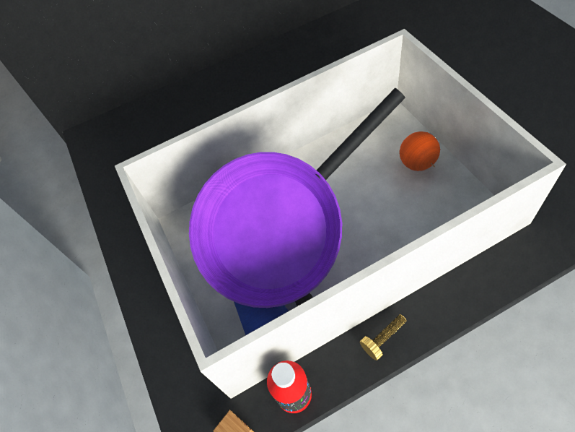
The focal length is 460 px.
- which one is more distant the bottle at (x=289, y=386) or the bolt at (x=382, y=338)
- the bolt
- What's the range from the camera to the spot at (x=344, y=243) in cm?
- 85.4 cm
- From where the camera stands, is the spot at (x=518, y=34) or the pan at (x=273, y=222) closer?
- the pan at (x=273, y=222)
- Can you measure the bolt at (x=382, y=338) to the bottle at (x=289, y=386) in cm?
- 18.3 cm
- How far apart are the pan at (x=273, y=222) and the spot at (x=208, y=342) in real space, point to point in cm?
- 21.2 cm
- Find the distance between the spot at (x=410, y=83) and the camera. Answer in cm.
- 94.8 cm
